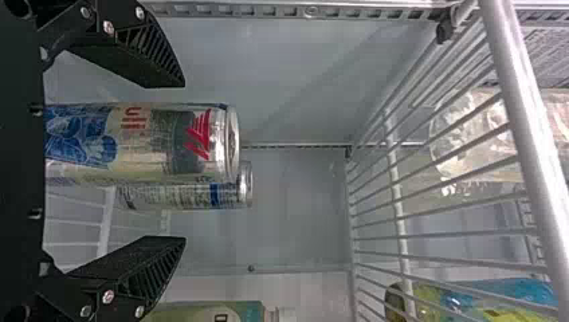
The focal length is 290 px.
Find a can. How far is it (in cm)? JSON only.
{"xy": [120, 144], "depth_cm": 16.1}
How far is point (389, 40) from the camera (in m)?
0.223
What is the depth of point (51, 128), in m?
0.162
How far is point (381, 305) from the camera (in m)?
0.333
